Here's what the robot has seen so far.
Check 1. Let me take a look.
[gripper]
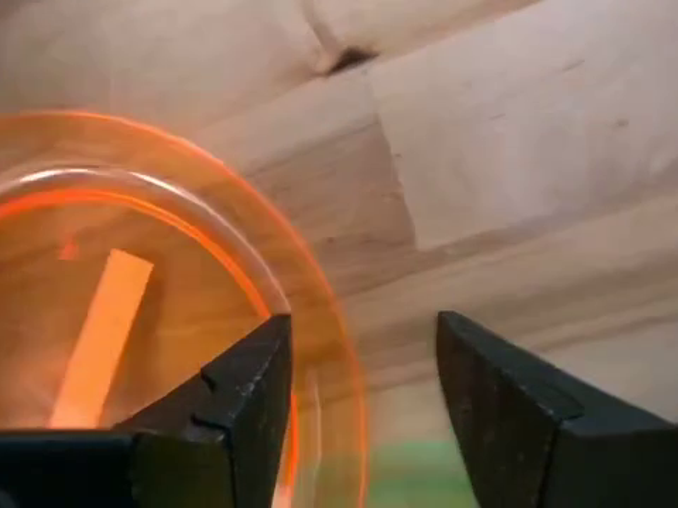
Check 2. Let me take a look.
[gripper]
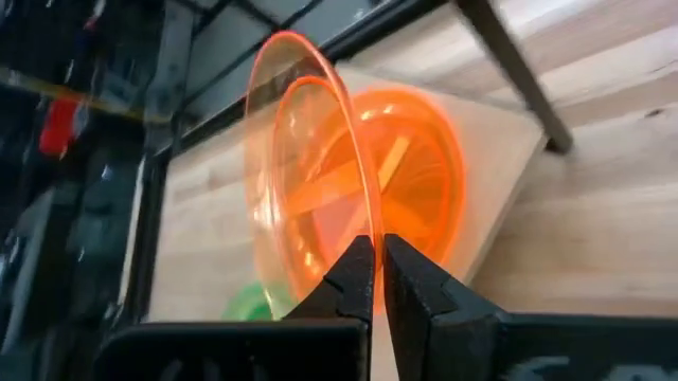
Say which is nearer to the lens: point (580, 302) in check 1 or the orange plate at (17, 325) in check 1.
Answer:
point (580, 302) in check 1
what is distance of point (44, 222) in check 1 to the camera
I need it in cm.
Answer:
12.6 cm
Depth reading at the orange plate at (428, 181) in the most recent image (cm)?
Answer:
22.4 cm
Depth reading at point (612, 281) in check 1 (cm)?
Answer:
10.8 cm
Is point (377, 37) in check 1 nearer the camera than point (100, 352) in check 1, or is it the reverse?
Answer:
point (377, 37) in check 1
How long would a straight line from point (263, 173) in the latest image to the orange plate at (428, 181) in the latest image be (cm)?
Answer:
10.4 cm
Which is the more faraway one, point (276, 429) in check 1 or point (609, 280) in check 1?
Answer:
point (609, 280) in check 1
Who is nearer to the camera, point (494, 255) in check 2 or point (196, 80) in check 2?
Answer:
point (494, 255) in check 2
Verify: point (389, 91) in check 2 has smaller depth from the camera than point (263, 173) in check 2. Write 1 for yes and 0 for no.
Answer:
0
